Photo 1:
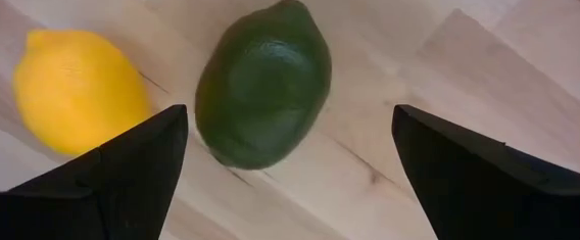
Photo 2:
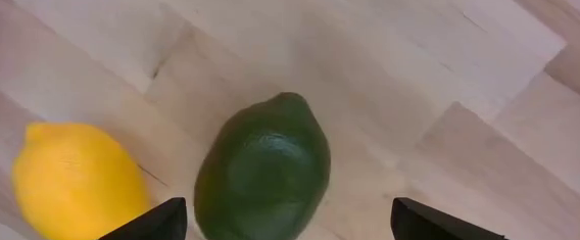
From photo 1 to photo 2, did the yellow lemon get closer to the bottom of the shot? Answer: yes
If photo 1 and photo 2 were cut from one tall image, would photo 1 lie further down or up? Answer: down
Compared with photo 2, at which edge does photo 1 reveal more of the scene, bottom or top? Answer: bottom
